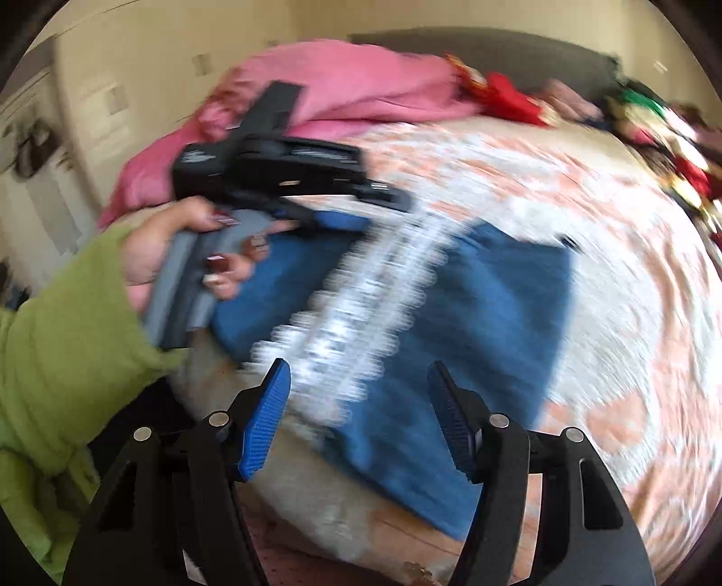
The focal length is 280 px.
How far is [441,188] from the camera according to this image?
13.54 inches

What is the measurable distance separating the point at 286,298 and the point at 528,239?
0.254 m

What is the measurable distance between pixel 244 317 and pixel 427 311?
148 mm

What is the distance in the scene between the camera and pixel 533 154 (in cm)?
45.1

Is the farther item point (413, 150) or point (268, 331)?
point (413, 150)

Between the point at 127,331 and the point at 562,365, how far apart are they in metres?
0.293

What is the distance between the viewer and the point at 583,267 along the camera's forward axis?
0.211 metres

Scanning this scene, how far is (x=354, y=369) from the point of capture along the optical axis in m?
0.173

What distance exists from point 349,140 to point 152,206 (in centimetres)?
53.9

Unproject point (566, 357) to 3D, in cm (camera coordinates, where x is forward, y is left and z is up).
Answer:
(15.5, -15.0, -4.5)

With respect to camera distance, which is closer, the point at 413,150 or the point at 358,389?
the point at 358,389

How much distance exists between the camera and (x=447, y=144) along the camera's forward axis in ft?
1.626

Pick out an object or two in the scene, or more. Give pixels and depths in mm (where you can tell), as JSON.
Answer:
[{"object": "pink cover", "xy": [361, 86], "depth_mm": 530}, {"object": "blue denim pants", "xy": [488, 316], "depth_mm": 177}, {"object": "white lace strip", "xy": [356, 293]}]

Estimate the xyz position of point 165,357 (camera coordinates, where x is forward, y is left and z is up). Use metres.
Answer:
(0.148, 0.128, -0.041)

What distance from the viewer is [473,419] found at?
0.249ft

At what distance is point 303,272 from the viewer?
24.4 centimetres

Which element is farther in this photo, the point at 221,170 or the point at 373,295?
the point at 373,295

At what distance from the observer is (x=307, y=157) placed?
0.147 meters
